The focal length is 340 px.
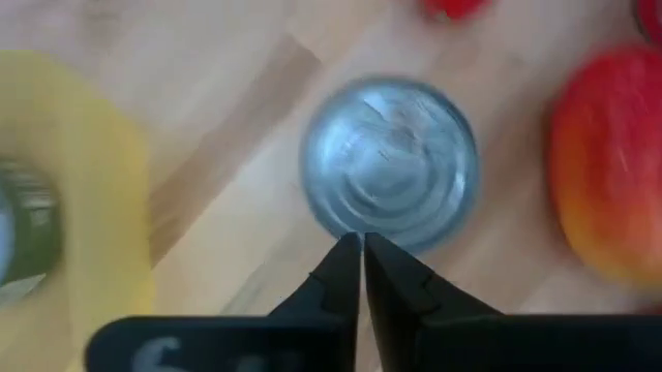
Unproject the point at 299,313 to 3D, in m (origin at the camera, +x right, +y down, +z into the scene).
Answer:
(-0.006, 0.022, 0.058)

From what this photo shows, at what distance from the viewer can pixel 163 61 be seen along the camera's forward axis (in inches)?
7.43

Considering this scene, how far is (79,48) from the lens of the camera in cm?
18.8

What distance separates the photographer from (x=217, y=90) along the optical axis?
189 millimetres

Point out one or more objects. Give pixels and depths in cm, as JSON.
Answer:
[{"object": "tin can", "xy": [389, 163], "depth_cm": 16.8}]

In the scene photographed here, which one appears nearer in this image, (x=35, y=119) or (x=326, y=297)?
(x=326, y=297)

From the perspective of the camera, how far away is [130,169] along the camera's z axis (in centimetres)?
17.7

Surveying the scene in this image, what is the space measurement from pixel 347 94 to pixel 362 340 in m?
0.138

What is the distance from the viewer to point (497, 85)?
0.637ft

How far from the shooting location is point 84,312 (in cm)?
18.4

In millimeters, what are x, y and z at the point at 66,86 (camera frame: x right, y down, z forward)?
(-150, -58, 187)

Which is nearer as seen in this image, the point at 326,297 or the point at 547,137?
the point at 326,297

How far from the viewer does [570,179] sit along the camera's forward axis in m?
0.165

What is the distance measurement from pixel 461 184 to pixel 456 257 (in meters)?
0.048

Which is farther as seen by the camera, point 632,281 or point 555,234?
point 555,234

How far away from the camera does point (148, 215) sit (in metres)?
0.186

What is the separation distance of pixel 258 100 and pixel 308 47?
4.2cm

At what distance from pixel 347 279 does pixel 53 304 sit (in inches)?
7.80
